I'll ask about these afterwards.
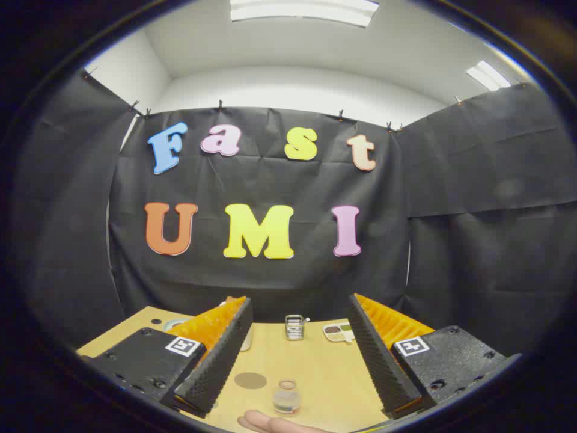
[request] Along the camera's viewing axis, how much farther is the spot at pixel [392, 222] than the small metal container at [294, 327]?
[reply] 38.1 cm
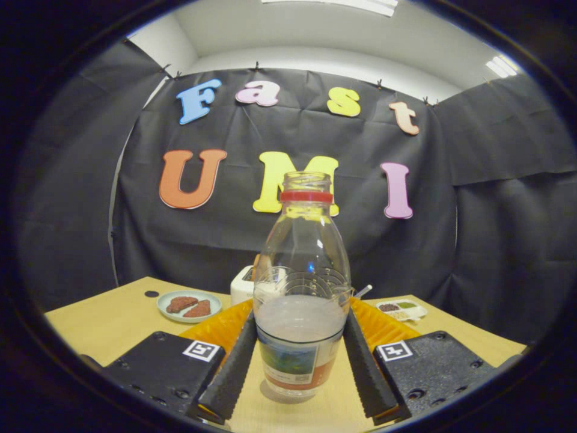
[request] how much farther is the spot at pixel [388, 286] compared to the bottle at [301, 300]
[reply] 64.1 cm
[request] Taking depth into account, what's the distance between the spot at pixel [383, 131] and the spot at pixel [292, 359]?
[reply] 108.9 cm
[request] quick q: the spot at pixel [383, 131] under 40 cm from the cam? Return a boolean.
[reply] false
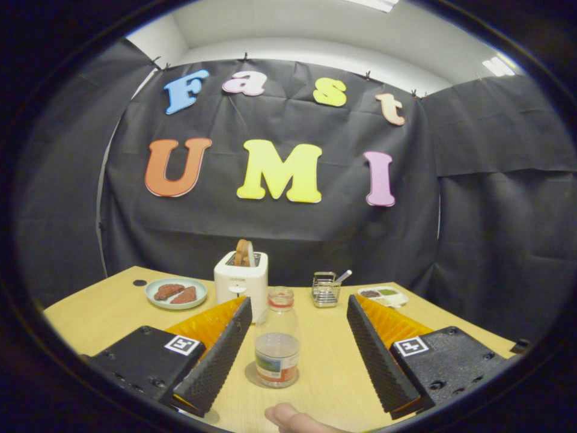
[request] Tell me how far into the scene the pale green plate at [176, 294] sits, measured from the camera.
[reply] 49.4 cm
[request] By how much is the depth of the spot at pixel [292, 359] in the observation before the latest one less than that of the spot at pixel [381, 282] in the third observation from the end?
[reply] 86.8 cm
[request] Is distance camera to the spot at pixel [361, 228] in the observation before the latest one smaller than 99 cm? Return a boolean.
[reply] true
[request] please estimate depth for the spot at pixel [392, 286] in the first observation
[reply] 96.1 cm
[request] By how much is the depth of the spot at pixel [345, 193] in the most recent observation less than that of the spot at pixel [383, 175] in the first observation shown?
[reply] 28.8 cm
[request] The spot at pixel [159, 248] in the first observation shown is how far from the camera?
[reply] 84.9 cm
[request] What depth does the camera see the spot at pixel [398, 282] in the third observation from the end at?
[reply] 96.9 cm
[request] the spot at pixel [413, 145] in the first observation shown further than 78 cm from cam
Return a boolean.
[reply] true
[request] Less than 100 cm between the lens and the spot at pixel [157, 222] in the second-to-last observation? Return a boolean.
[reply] true
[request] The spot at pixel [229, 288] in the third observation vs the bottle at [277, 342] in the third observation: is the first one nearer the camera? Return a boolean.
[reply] false
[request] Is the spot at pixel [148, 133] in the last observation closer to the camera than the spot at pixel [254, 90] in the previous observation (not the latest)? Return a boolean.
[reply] true
